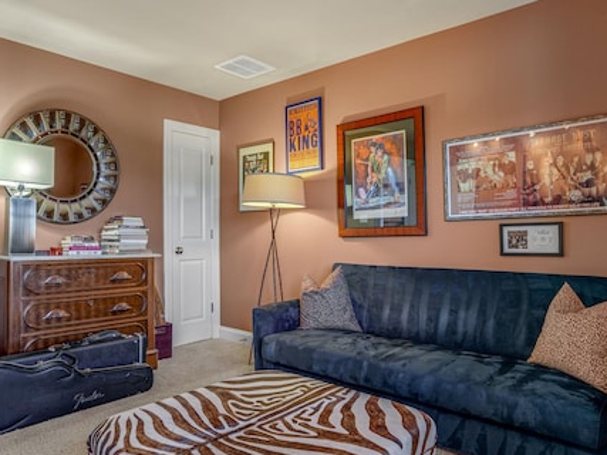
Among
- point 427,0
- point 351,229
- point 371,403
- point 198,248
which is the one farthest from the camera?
point 198,248

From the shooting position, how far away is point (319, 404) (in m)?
1.84

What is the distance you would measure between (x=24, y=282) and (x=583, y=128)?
3.67 m

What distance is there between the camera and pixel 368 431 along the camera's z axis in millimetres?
1580

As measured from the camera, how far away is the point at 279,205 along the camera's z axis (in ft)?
12.7

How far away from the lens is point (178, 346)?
14.3 ft

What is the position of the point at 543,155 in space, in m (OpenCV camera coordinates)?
(1.48, -0.44, 2.76)

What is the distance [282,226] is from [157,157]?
1394 mm

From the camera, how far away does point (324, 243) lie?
3.92 m

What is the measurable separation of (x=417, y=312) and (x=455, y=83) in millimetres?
1629

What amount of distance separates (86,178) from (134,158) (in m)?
0.51

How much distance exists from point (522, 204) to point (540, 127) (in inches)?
18.9

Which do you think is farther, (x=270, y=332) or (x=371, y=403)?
(x=270, y=332)

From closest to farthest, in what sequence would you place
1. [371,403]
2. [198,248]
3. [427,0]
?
[371,403] < [427,0] < [198,248]

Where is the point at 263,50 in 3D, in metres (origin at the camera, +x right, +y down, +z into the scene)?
(-0.32, -1.42, 3.58)

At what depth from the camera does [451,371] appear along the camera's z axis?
2.21 meters

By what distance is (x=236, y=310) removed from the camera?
4.61 meters

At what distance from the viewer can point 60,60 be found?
3.66 metres

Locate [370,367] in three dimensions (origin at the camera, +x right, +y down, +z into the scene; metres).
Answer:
(0.37, 0.78, 2.47)

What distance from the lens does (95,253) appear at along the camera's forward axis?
340 centimetres

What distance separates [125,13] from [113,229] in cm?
168

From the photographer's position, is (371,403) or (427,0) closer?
(371,403)

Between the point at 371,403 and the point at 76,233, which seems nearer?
the point at 371,403
